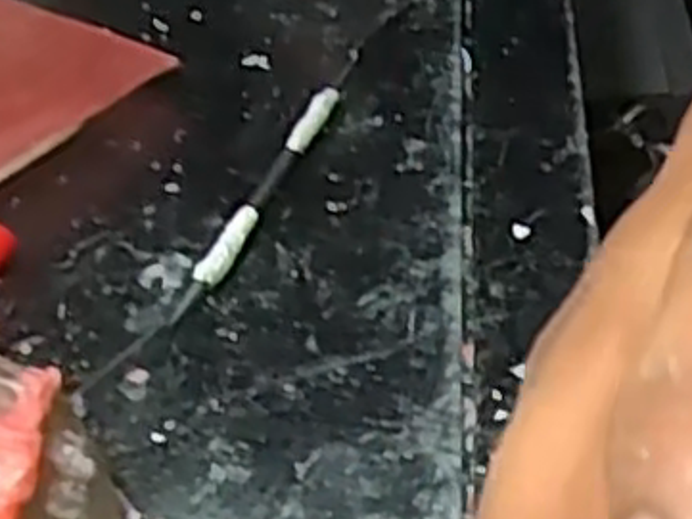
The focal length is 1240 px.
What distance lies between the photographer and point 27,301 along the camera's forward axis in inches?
13.25

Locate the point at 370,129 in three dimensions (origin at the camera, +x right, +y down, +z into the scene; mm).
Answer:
(7, -38, 365)

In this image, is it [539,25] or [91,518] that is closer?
[91,518]

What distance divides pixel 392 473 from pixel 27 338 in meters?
0.108

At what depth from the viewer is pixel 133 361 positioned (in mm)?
310

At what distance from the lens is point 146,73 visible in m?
0.382

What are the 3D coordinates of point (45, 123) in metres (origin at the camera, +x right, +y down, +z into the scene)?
(-0.088, -0.040, 0.374)

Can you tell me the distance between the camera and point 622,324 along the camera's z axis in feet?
0.470

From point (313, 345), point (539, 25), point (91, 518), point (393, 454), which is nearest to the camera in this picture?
point (91, 518)

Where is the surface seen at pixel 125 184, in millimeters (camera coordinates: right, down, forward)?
(-64, -22, 368)

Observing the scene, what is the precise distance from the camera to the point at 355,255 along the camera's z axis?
1.078ft

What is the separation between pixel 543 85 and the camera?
1.218 ft

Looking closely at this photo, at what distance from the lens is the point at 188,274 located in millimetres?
331

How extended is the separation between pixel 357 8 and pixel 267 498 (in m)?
0.197

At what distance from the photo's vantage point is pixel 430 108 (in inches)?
14.56

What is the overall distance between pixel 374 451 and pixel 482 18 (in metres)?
0.181

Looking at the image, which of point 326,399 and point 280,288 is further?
point 280,288

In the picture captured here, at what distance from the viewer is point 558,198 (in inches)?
13.18

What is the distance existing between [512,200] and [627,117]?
0.161 m

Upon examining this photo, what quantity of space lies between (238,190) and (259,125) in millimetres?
30

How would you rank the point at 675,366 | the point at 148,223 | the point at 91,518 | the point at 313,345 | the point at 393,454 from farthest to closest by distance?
the point at 148,223, the point at 313,345, the point at 393,454, the point at 91,518, the point at 675,366

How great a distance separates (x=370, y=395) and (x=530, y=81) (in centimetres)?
12.8

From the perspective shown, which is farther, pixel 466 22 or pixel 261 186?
pixel 466 22
